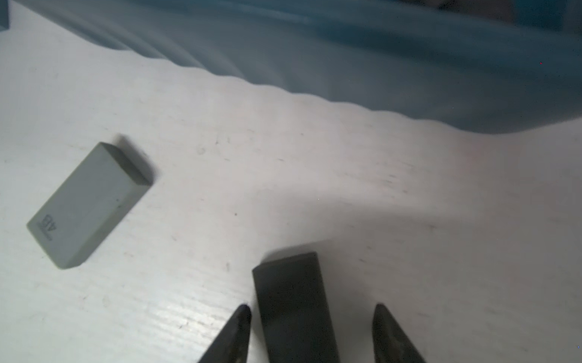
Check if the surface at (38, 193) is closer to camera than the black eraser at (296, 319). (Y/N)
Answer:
N
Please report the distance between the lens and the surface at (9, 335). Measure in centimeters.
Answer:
11.7 cm
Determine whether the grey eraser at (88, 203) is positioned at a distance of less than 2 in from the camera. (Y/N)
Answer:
N
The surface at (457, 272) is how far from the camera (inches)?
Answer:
3.6 in
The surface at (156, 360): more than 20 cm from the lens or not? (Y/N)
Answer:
N
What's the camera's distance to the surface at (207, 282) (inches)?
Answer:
4.2 in
